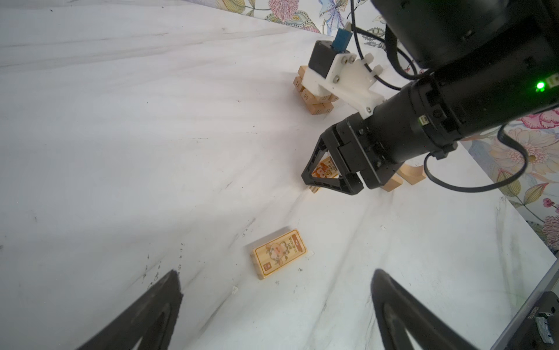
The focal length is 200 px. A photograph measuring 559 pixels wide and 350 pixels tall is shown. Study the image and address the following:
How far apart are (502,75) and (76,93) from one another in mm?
401

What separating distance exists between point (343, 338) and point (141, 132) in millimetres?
321

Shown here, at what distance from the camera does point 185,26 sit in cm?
37.9

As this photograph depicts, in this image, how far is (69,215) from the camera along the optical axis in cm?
18.0

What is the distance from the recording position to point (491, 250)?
14.40 inches

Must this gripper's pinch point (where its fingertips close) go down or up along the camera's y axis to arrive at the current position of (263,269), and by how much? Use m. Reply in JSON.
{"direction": "down", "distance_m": 0.044}

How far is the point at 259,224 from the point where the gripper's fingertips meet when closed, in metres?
0.147

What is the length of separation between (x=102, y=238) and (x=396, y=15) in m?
0.283

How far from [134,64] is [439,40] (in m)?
0.363

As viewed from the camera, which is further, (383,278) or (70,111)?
(70,111)

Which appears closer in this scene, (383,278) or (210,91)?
(383,278)

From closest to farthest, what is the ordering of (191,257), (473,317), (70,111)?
1. (191,257)
2. (70,111)
3. (473,317)

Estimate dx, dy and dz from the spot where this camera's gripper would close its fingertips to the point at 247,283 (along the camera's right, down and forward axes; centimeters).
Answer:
(-3.0, 5.9, 10.9)

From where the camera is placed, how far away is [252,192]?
0.256 metres

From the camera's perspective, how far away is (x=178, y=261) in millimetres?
192

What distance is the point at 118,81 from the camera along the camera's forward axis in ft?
0.878

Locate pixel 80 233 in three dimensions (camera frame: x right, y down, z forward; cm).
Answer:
(-17.7, 5.4, 17.7)

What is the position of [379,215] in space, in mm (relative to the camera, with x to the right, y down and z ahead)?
(163, 68, 312)

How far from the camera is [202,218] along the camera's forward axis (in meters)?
0.220

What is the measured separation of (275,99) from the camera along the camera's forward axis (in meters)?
0.365

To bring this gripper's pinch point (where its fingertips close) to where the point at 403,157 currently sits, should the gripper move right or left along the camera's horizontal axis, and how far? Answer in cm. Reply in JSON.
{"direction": "right", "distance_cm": 11.7}

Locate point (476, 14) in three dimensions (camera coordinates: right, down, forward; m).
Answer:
(0.106, -0.077, 0.104)

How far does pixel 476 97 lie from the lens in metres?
0.129

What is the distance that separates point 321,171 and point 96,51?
0.355 metres

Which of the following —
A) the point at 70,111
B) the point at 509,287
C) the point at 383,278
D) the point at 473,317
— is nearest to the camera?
the point at 383,278

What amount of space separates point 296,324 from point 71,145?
0.294 meters

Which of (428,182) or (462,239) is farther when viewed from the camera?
(428,182)
